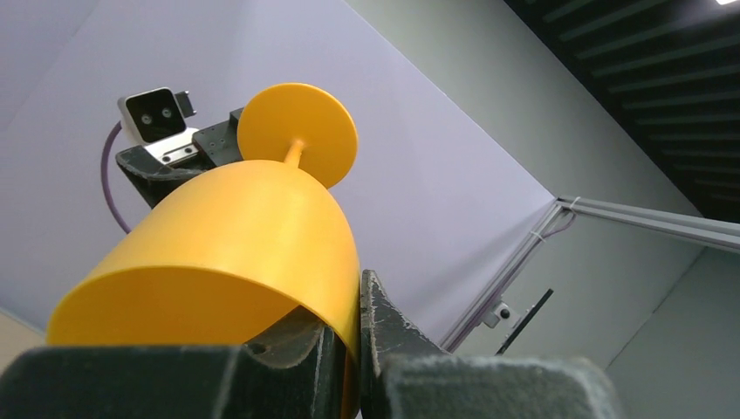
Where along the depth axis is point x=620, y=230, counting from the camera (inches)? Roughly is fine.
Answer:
102 inches
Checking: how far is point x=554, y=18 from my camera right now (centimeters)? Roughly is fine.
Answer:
207 centimeters
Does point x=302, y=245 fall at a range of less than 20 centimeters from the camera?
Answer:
Yes
